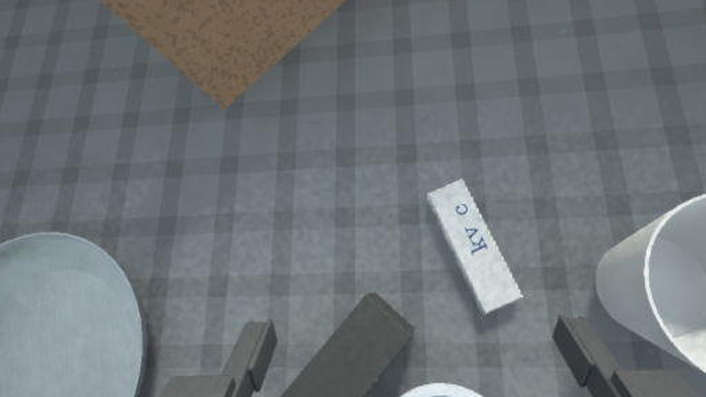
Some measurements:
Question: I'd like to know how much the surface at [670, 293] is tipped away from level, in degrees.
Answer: 0

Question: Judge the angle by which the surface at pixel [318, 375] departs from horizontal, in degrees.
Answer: 0

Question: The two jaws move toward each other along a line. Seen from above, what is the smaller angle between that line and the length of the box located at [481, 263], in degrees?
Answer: 68

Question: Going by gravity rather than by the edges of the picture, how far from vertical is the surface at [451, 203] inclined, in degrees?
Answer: 90

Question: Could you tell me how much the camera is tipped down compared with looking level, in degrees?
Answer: 71

